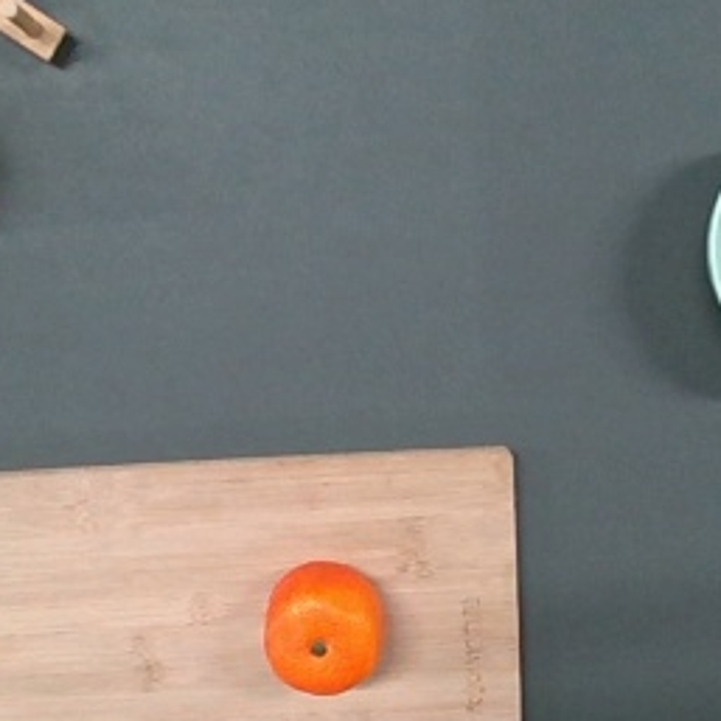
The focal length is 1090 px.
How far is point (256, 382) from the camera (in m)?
0.608
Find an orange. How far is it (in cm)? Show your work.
Position in the image: (324, 627)
Edges: (325, 562), (325, 694)
Size in pixels = 694 - 562 = 132 px
Real size: about 7.1 cm
Depth = focal length * real size / size in pixels = 1090 * 7.1 / 132 = 58.6 cm
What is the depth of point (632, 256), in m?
0.605
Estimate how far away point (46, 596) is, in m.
0.612
